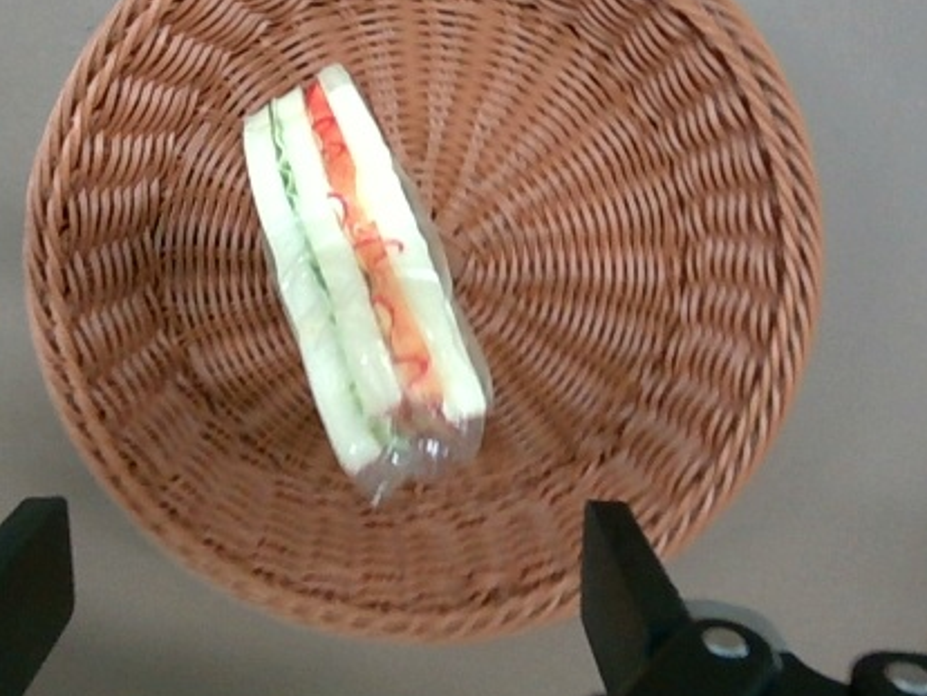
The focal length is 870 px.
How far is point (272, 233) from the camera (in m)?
0.296
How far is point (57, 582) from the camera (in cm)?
14.3
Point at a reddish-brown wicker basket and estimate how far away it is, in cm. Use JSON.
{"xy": [587, 117], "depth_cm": 34.6}
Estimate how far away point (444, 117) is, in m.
0.344
